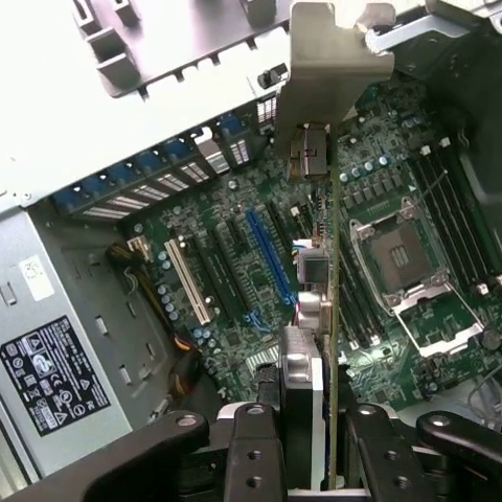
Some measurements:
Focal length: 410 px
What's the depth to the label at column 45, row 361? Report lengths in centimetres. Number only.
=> 25.8
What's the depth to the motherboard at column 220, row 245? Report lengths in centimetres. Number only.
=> 39.4
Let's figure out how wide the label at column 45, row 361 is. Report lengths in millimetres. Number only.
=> 49
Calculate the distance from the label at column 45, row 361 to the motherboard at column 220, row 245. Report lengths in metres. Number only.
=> 0.181
